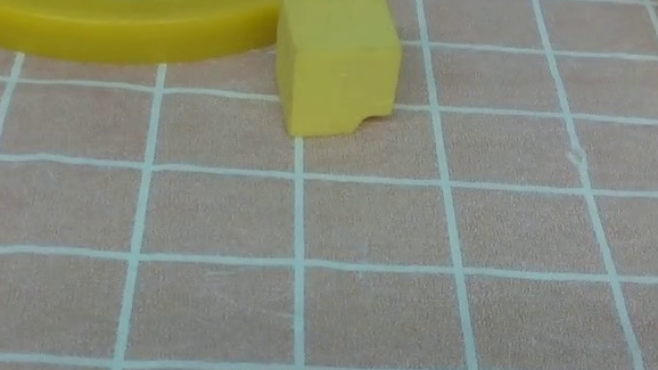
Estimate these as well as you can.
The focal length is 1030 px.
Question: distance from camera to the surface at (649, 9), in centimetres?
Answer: 43.1 centimetres

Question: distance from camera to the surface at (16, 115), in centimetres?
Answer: 33.8 centimetres

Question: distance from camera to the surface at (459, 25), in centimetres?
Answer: 40.8 centimetres

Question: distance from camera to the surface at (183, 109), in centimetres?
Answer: 35.0 centimetres

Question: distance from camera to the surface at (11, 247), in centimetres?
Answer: 29.5 centimetres

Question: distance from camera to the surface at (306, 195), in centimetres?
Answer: 32.5 centimetres

